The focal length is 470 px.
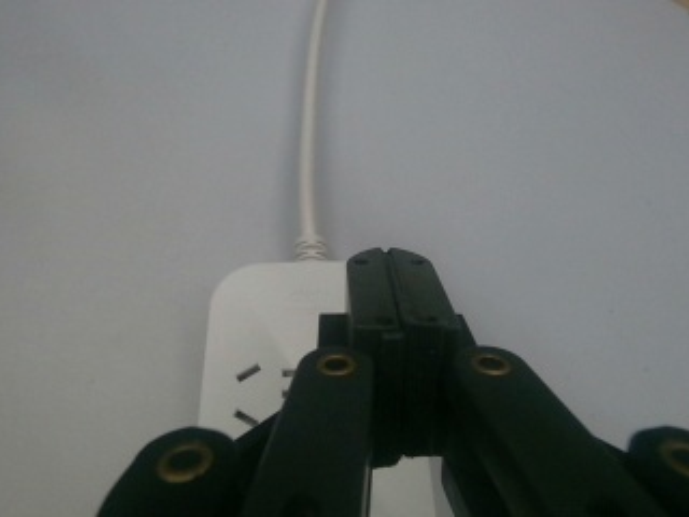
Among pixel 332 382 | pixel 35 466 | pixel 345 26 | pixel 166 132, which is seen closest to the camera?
pixel 332 382

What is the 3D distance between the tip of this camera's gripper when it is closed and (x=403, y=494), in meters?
0.060

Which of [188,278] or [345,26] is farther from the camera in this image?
[345,26]

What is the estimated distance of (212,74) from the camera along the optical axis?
0.255 meters

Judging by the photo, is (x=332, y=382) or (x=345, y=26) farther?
(x=345, y=26)

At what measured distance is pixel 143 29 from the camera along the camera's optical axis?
0.889ft

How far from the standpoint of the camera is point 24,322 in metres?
0.179

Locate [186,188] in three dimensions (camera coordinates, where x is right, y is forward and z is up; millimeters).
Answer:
(-74, 216, 33)

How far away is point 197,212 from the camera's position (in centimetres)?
21.0

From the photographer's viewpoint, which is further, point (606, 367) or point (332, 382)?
point (606, 367)

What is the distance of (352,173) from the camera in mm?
226

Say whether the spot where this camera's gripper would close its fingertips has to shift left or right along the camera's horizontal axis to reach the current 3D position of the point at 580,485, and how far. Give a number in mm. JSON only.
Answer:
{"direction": "right", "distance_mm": 19}

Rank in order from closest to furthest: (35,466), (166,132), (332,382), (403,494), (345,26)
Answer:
(332,382)
(403,494)
(35,466)
(166,132)
(345,26)

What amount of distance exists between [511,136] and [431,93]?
4.9 cm

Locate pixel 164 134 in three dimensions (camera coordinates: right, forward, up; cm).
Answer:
(-9.0, 23.1, 6.2)

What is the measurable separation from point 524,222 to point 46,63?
26.5cm

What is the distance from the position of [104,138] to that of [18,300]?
89mm

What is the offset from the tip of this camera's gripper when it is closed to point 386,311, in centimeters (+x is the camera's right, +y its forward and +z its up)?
(0.1, -3.1, -0.1)

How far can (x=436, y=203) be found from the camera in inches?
8.68

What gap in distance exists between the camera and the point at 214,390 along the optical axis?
5.55 inches

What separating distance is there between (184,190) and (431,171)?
118 millimetres

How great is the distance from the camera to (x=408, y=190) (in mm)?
223

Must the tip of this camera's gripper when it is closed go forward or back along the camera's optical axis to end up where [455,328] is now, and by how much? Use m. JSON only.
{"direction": "back", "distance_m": 0.036}

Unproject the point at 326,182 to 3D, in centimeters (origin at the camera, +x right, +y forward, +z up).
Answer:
(-0.9, 22.3, 3.6)

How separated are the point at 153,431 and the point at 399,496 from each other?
0.292 feet

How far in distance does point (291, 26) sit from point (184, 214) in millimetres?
145

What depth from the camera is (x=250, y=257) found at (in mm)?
200
